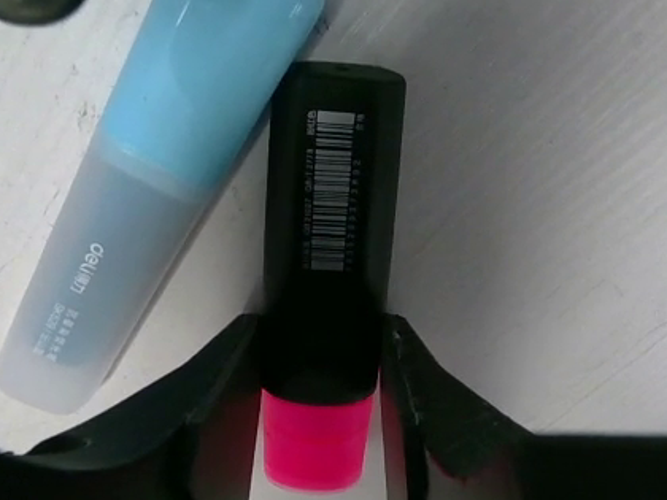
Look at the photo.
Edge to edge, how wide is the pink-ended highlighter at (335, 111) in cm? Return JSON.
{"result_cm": 2.5}
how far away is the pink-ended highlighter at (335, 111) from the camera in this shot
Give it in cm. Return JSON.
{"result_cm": 11.2}
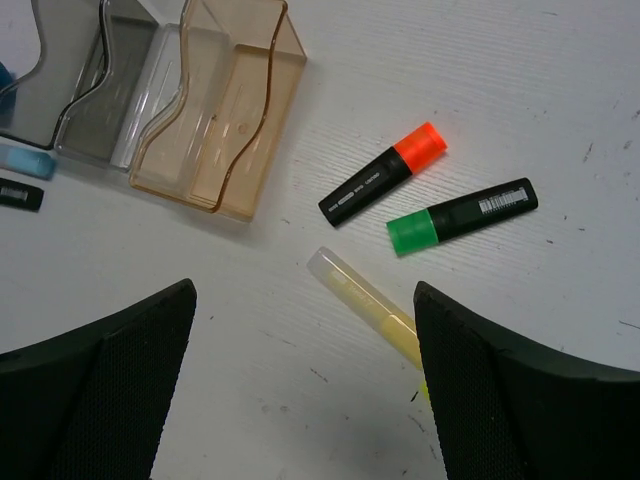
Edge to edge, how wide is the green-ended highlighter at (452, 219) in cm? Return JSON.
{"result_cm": 2.6}
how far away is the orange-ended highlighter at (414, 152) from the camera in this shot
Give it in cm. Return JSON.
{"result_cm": 28.9}
